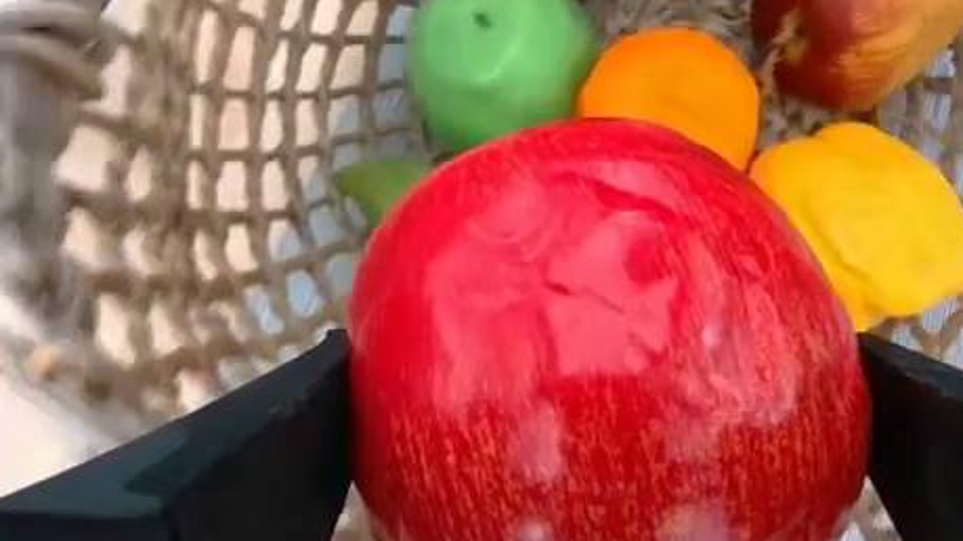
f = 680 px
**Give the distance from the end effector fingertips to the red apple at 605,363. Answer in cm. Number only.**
2.9

